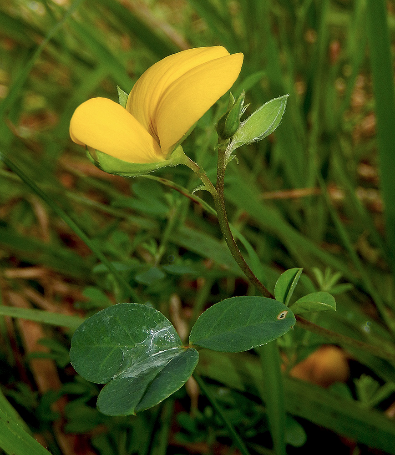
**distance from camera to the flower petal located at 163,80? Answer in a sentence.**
The z-distance from the camera to the flower petal located at 163,80 is 0.084 m.

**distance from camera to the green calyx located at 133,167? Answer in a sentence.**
The z-distance from the camera to the green calyx located at 133,167 is 0.081 m.

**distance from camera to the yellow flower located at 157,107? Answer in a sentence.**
The z-distance from the camera to the yellow flower located at 157,107 is 0.084 m.

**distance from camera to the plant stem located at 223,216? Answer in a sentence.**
The z-distance from the camera to the plant stem located at 223,216 is 0.086 m.

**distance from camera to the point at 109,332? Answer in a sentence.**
The z-distance from the camera to the point at 109,332 is 0.086 m.

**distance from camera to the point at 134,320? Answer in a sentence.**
The z-distance from the camera to the point at 134,320 is 0.087 m.

